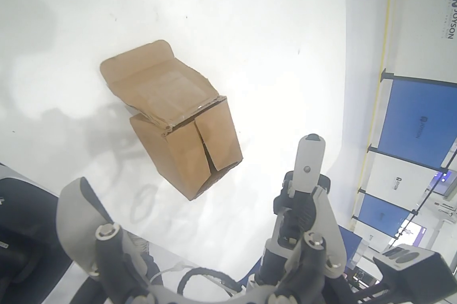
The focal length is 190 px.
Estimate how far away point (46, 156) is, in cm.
17.5
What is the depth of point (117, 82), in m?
0.18
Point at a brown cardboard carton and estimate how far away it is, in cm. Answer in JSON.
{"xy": [182, 125], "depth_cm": 16.6}
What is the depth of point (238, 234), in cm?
46.8
